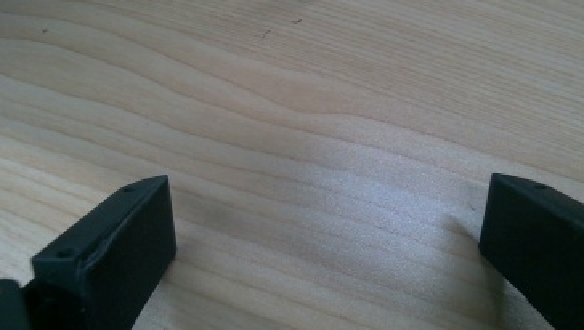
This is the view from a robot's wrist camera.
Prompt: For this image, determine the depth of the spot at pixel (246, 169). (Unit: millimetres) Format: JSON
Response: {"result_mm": 129}

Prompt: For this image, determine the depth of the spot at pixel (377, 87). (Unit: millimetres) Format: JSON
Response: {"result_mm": 148}

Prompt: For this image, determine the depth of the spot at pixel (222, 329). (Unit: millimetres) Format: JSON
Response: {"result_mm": 103}

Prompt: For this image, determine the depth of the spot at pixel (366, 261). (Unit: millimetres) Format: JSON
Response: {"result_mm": 113}

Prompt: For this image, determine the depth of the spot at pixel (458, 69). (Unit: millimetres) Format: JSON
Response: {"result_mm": 153}

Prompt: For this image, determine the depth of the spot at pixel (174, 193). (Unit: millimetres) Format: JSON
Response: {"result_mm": 124}

